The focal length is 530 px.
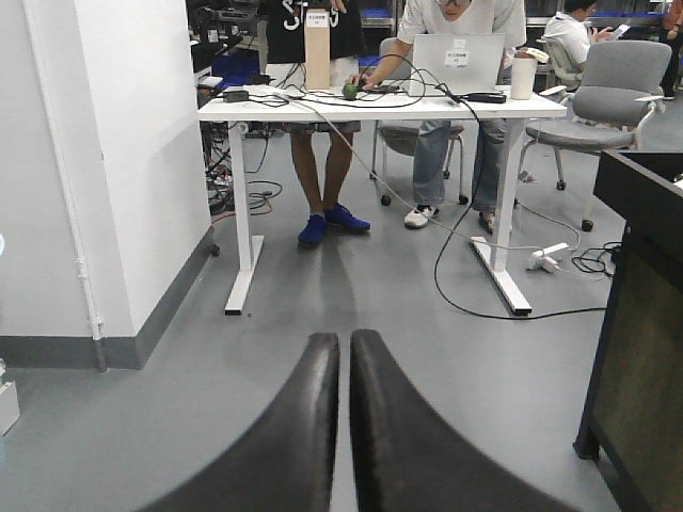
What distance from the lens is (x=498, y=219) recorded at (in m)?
2.142

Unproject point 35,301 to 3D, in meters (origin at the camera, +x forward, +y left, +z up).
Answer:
(1.578, 0.896, -0.183)

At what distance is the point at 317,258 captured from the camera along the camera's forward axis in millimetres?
2384

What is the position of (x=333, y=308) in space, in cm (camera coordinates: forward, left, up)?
(198.8, 2.2, -26.2)

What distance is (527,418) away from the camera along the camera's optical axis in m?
1.462

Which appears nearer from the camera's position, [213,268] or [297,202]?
[213,268]

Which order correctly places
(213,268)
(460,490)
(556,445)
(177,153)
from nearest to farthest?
(460,490) → (556,445) → (177,153) → (213,268)

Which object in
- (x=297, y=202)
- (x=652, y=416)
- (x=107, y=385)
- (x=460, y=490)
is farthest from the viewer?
(x=297, y=202)

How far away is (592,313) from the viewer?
1.981 metres

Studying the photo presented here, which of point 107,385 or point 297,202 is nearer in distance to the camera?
point 107,385

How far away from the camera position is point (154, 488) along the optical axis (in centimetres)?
124.6

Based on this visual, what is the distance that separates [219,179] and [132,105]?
149.2 cm

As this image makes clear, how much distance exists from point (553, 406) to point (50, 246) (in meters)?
1.488

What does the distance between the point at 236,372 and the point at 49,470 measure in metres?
0.536

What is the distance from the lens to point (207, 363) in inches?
66.08

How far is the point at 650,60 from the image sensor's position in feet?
8.945

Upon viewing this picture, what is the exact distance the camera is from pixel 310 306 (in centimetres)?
200.4

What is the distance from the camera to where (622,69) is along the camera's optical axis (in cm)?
283.6

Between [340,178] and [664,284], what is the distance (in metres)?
1.686

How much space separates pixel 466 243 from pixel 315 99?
108.5cm

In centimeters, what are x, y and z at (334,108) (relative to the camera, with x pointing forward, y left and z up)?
(177.7, 1.6, 44.1)

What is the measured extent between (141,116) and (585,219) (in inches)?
85.74

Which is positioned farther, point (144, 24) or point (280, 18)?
point (280, 18)
